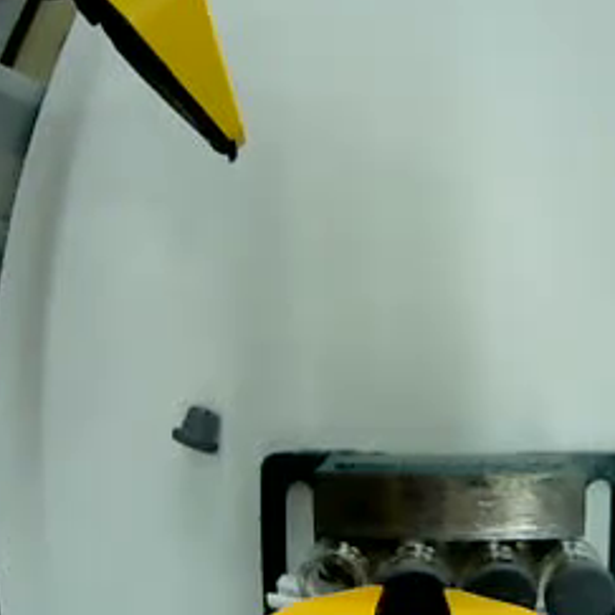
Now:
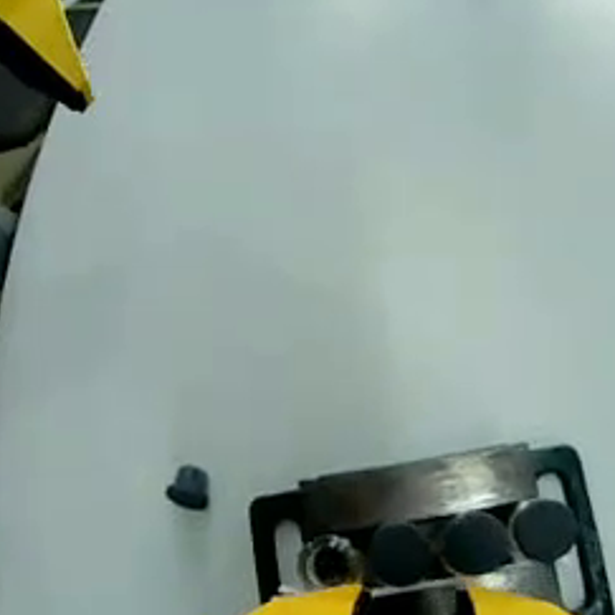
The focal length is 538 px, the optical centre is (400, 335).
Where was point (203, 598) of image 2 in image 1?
[205, 549]
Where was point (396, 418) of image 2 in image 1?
[442, 387]
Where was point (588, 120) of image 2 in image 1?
out of view
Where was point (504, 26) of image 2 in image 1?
out of view
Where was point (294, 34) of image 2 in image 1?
out of view
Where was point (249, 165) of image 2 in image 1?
[312, 50]
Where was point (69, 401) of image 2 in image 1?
[82, 310]
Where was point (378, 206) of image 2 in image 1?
[460, 121]
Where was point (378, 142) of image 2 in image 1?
[470, 42]
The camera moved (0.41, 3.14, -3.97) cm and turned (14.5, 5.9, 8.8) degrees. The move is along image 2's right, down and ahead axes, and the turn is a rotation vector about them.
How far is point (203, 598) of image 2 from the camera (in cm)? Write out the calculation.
In image 1: (205, 549)
Lens distortion: too large to triangulate
Depth ≈ 19.4 cm
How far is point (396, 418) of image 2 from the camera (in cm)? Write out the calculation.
In image 1: (442, 387)
Lens distortion: small
Corrected for the turn = (442, 387) rotated by (-14.5, -5.9, -8.8) degrees = (406, 527)
Parallax in y = 527 − 418 = 109 px
Pixels from centre = 527 − 335 = 192 px
Depth = (focal length × move down − pixels from centre × move ahead) / parallax = (538 × 3.14 − 192 × (-3.97)) / 109 = (1689.32 − (-762.24)) / 109 = 2451.56 / 109 = 22.5 cm
